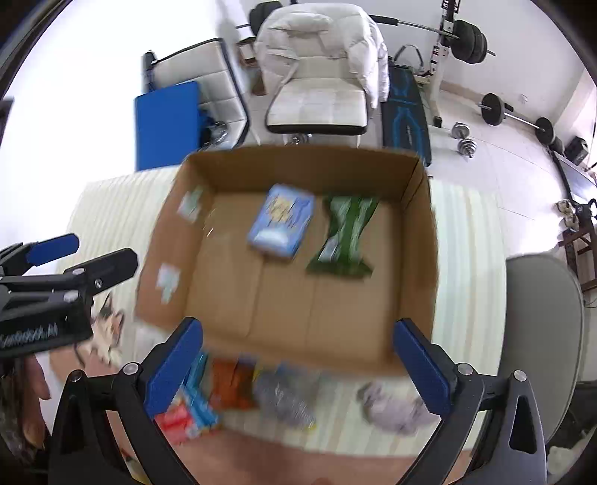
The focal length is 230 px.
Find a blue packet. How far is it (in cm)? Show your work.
Position in the image: (282, 220)
Endpoints: (267, 253), (297, 189)
Size in pixels = sqrt((297 - 267)^2 + (253 - 189)^2) = 71 px
Actual size: about 10.2 cm
Distance from the camera = focal length * actual size / size in pixels = 230 * 10.2 / 71 = 33.0 cm
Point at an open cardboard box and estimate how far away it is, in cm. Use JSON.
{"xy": [238, 164], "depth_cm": 30.9}
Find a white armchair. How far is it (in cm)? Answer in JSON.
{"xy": [317, 86], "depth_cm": 89.3}
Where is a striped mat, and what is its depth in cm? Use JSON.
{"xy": [466, 261], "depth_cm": 28.9}
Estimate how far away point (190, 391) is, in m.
0.27
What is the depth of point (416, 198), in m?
0.26
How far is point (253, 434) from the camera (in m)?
0.26
